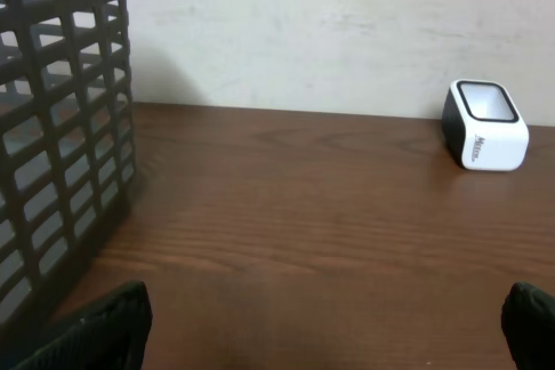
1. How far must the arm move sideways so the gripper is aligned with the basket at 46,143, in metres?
left: 0.163 metres
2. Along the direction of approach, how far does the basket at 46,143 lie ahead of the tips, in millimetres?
129 millimetres
